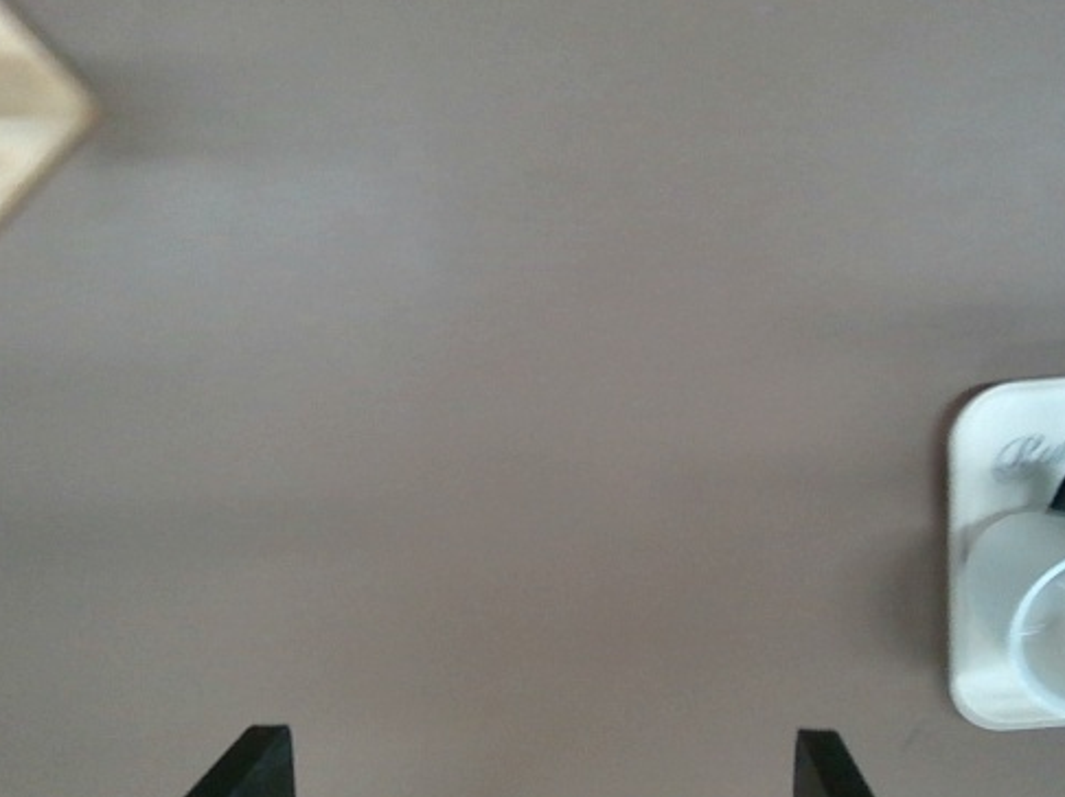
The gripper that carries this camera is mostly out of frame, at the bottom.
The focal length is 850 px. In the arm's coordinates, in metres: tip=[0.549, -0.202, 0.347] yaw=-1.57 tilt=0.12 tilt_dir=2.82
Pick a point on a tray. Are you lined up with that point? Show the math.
Tray: pixel (1006, 509)
Going straight down, the gripper lands at: (601, 439)
Gap right in the picture: about 0.243 m
Gap up in the picture: about -0.044 m
Picture right, in the arm's axes = (cos(yaw), sin(yaw)) = (cos(-1.57), sin(-1.57)) = (0.001, -1.000)
Picture up, in the arm's axes = (-sin(yaw), cos(yaw)) = (1.000, 0.001)
Move = gap right * picture right + gap up * picture up = 0.243 * (0.001, -1.000) + (-0.044) * (1.000, 0.001) = (-0.044, -0.243) m
Target = tip + move = (0.549, -0.202) + (-0.044, -0.243) = (0.505, -0.445) m
Length of the move = sqrt((-0.044)^2 + (-0.243)^2) = 0.247 m
Lined up (within 0.02 m)? 0.247 >= 0.02, so no
